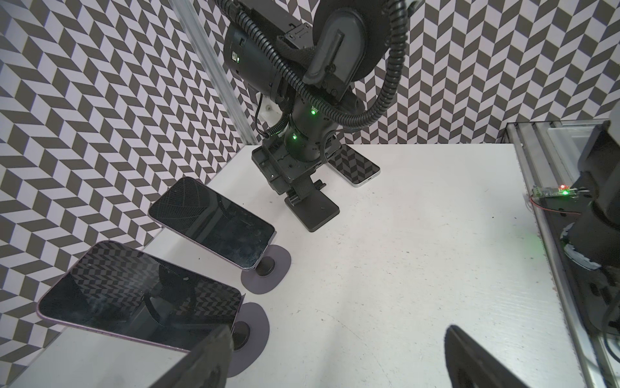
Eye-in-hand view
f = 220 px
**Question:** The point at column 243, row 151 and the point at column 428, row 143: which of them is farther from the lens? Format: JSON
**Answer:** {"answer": "point at column 243, row 151"}

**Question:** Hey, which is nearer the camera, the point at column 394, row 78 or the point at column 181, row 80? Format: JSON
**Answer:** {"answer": "point at column 394, row 78"}

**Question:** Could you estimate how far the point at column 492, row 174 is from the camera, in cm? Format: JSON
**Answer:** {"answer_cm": 39.2}

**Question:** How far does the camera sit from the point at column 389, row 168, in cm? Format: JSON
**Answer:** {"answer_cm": 46.0}

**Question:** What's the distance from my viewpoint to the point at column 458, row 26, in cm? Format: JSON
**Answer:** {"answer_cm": 40.2}

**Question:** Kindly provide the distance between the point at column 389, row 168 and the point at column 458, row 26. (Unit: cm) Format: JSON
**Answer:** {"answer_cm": 26.8}

